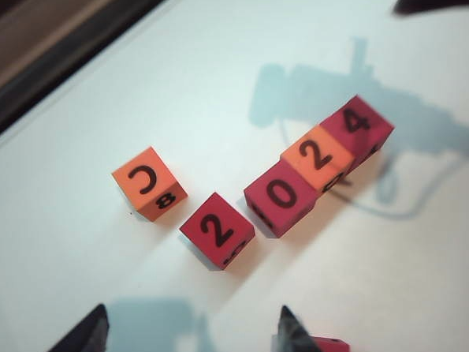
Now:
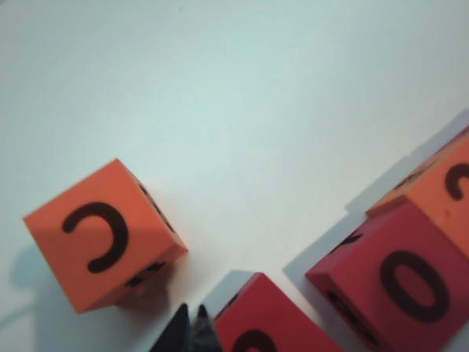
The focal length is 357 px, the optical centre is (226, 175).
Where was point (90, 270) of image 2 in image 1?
[140, 193]
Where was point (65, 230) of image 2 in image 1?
[129, 177]
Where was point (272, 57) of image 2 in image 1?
[233, 94]
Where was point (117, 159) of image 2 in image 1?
[151, 147]
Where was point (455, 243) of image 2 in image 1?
[301, 175]
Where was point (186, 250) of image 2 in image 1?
[186, 194]
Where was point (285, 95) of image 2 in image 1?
[239, 114]
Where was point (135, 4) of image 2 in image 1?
[160, 71]
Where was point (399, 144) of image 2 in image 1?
[299, 137]
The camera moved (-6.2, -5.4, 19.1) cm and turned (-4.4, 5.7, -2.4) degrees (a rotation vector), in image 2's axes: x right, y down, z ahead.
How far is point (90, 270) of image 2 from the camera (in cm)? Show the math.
In image 1: (140, 193)
Lens distortion: small
Corrected for the turn = (140, 193) rotated by (4.4, -5.7, 2.4) degrees = (101, 161)
Disparity in y = 161 − 270 = -109 px
Pixels from centre = 161 − 175 = -14 px
Depth = (focal length × move down − pixels from centre × move ahead) / disparity = (357 × (-5.4) − (-14) × 19.1) / (-109) = (-1927.8 − (-267.4)) / (-109) = -1660.4 / (-109) = 15.2 cm
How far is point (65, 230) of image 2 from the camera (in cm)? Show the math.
In image 1: (129, 177)
Lens distortion: small
Corrected for the turn = (129, 177) rotated by (4.4, -5.7, 2.4) degrees = (90, 144)
Disparity in y = 144 − 230 = -86 px
Pixels from centre = 144 − 175 = -31 px
Depth = (focal length × move down − pixels from centre × move ahead) / disparity = (357 × (-5.4) − (-31) × 19.1) / (-86) = (-1927.8 − (-592.1)) / (-86) = -1335.7 / (-86) = 15.5 cm
